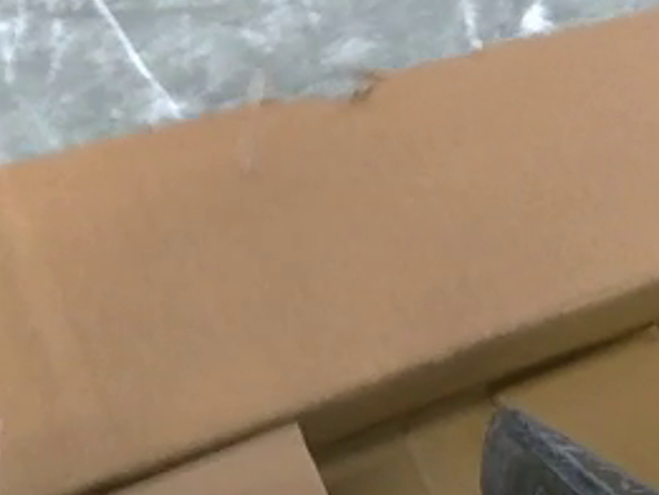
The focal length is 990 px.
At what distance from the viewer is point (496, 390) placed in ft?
1.120

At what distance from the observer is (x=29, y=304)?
0.231 m

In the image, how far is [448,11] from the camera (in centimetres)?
41.0

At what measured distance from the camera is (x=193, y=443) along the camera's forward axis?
0.229m

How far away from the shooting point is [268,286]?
0.247 metres

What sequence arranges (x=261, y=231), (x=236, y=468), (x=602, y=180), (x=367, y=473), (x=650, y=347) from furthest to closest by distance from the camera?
(x=650, y=347)
(x=367, y=473)
(x=602, y=180)
(x=261, y=231)
(x=236, y=468)

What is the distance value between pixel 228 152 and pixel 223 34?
147mm

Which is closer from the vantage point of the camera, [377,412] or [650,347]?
[377,412]

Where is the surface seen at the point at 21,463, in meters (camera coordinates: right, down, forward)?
(-0.070, 0.049, 0.218)

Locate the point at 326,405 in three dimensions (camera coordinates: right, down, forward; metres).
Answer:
(-0.001, 0.039, 0.242)

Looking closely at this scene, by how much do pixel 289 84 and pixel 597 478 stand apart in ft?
0.961

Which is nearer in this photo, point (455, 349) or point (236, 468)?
point (236, 468)

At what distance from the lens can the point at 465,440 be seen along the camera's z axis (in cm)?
33.3

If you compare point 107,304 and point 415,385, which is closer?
point 107,304

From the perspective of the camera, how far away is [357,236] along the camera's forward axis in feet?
0.842

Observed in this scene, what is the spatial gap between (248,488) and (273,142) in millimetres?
90

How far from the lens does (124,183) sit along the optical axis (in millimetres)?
248

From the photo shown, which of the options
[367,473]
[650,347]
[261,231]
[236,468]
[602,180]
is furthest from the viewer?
[650,347]

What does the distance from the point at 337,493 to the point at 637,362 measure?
120mm

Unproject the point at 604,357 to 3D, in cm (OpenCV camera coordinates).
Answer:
(9.6, 3.9, 35.5)

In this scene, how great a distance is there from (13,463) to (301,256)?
87 millimetres

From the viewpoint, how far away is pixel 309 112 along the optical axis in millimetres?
266

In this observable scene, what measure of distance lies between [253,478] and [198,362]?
1.21 inches
